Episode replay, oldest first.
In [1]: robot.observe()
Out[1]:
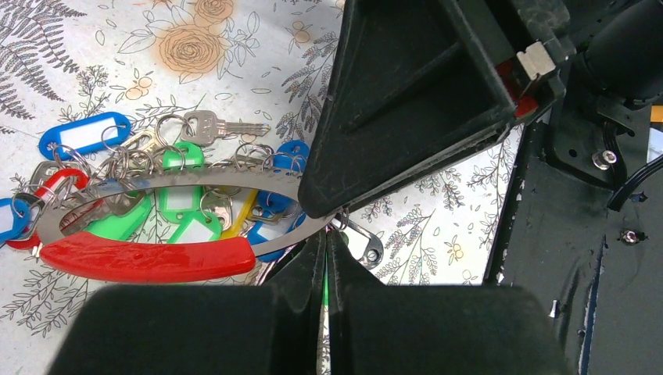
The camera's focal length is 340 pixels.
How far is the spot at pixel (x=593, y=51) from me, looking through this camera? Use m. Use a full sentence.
From where the picture was taken, the spot at pixel (x=593, y=51) is about 0.245 m away.
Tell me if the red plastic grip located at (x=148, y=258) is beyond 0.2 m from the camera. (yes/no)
No
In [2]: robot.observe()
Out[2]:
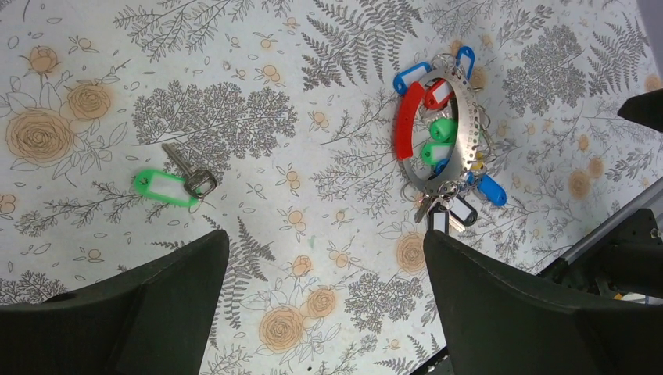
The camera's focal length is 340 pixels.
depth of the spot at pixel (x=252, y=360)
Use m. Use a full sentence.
The distance from the camera to the spot at pixel (x=252, y=360) is 0.286 m.
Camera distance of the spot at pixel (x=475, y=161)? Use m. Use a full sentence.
Looking through the camera, the spot at pixel (x=475, y=161) is about 0.367 m away.
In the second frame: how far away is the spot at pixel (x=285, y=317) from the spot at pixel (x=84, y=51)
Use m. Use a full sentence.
A string stretched from the spot at pixel (x=84, y=51) to the spot at pixel (x=285, y=317) would measure 0.266 m.
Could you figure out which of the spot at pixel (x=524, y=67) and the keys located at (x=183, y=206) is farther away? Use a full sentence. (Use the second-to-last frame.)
Of the spot at pixel (x=524, y=67) and the keys located at (x=183, y=206), the camera is farther from the keys located at (x=183, y=206).
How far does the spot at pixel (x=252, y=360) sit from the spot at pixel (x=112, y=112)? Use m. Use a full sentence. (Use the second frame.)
Going straight from the spot at pixel (x=112, y=112) to the spot at pixel (x=252, y=360) covers 0.232 m.
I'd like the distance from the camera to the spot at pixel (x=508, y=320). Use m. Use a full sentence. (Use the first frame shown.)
The distance from the camera to the spot at pixel (x=508, y=320) comes out to 0.033 m.
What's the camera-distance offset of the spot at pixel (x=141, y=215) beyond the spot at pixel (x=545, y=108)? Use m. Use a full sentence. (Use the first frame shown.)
The spot at pixel (x=141, y=215) sits deeper in the scene than the spot at pixel (x=545, y=108), by 0.069 m.
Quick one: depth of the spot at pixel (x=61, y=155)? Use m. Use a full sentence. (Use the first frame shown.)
Relative to the camera, the spot at pixel (x=61, y=155) sits at a depth of 0.190 m.
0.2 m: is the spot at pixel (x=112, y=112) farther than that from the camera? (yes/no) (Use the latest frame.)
Yes
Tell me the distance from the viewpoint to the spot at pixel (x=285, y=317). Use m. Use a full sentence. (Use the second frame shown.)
In camera coordinates, the spot at pixel (x=285, y=317) has a depth of 0.297 m.
